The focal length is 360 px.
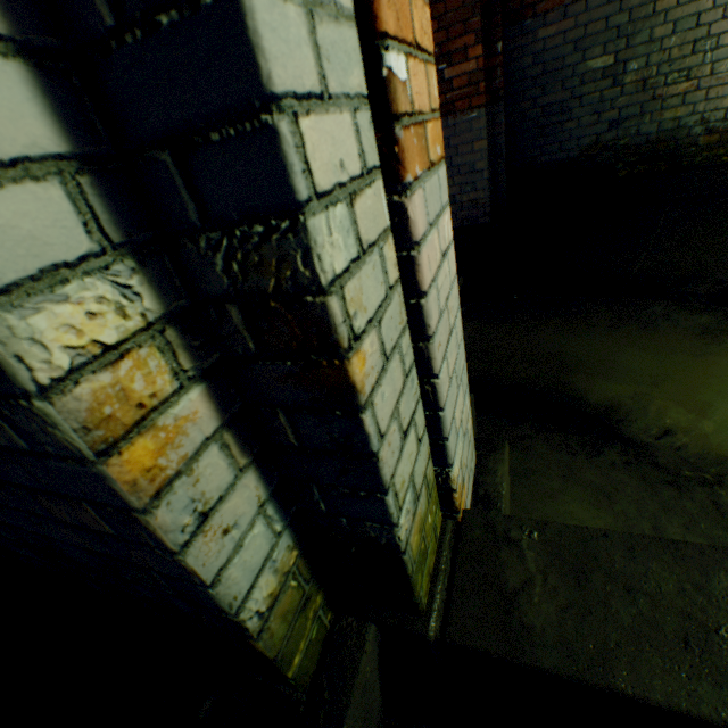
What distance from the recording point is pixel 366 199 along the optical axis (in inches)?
21.0

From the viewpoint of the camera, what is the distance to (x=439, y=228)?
797mm

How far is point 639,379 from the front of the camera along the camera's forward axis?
7.64ft

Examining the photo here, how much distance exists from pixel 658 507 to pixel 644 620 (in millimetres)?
973

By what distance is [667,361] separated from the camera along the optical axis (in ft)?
7.91

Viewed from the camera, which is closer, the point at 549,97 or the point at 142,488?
the point at 142,488

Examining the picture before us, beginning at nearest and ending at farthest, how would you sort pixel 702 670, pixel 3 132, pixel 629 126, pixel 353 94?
1. pixel 3 132
2. pixel 353 94
3. pixel 702 670
4. pixel 629 126

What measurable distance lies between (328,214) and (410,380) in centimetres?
40

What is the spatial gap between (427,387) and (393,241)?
32cm

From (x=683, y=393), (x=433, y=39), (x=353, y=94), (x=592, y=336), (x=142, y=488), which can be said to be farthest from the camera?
(x=433, y=39)

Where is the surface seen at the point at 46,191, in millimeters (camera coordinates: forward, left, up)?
(354, 310, 168)

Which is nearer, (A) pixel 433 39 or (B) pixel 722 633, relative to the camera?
(B) pixel 722 633

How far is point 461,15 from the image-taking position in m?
3.22

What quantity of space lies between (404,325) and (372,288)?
171 mm

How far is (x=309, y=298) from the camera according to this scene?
1.46 ft

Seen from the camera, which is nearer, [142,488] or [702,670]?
[142,488]

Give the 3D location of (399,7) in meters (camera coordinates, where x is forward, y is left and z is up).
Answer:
(0.54, -0.05, 0.53)

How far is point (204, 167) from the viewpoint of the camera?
1.30ft

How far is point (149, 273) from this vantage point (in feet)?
1.49

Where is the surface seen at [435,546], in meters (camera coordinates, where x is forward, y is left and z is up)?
(0.97, -0.19, -0.49)

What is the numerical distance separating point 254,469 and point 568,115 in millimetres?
4837

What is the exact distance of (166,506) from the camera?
1.56 feet

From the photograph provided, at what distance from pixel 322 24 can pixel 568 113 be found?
462cm
